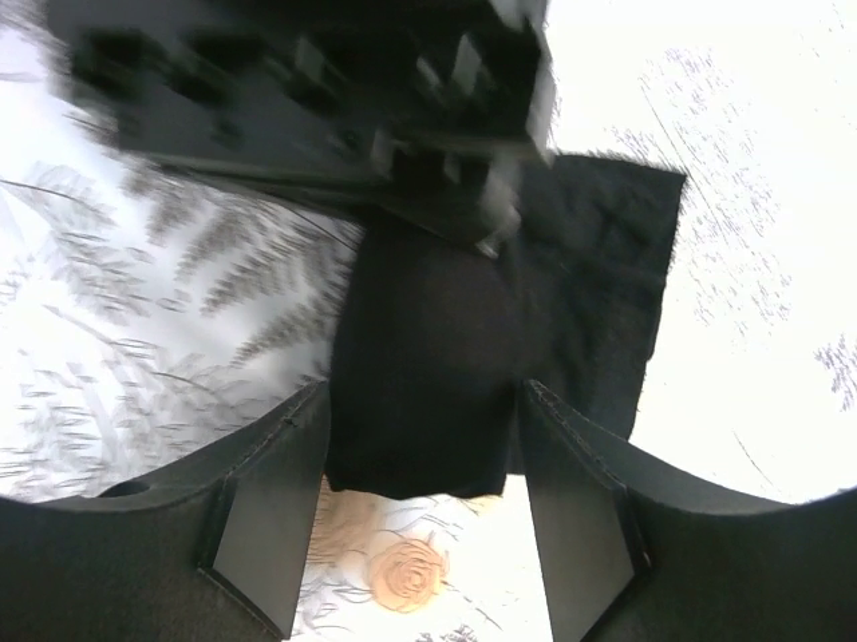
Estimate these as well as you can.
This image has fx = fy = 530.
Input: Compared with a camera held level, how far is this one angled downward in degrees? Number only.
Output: 74
